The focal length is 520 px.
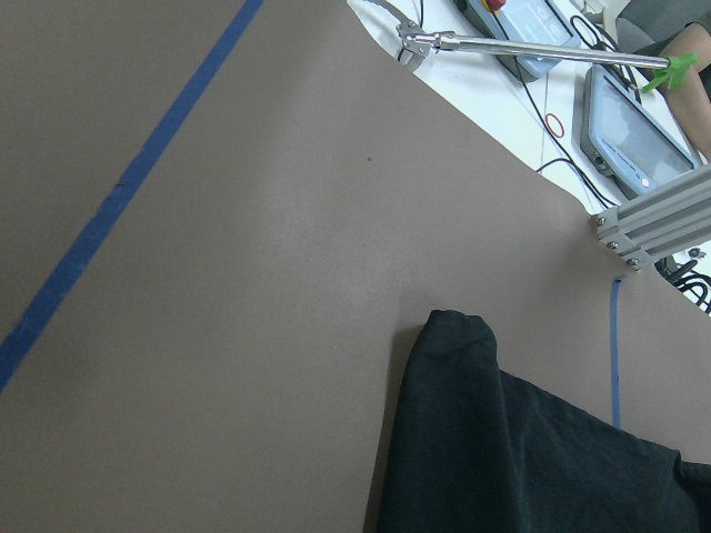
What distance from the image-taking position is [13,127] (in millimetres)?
241

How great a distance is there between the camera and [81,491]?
206 millimetres

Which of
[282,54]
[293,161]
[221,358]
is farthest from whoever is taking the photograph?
[282,54]

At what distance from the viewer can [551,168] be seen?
28.63 inches

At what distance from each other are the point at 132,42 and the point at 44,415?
0.678ft

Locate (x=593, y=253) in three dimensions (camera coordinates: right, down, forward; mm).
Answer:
(226, -15, 492)

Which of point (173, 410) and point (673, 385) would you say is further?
point (673, 385)

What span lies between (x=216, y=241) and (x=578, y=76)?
0.830 meters

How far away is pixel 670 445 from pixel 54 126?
51.9 cm

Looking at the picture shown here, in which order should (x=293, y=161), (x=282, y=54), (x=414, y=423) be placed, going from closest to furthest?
(x=414, y=423)
(x=293, y=161)
(x=282, y=54)

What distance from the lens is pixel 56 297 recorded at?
225mm

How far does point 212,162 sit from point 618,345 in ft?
1.244

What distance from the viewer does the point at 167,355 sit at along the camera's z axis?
0.243m

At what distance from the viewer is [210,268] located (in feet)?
0.887

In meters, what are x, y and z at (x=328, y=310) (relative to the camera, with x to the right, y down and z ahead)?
(-0.016, 0.024, 0.303)

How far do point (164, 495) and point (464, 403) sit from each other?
176 mm

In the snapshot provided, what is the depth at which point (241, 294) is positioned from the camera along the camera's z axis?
275 millimetres

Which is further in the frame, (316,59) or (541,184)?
(541,184)

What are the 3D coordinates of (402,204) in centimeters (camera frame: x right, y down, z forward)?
(3.3, -4.6, 37.0)

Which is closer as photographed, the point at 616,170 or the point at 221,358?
the point at 221,358

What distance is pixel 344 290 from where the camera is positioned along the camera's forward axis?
0.315 metres

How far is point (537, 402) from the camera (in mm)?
368

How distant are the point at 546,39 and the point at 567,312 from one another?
553 mm
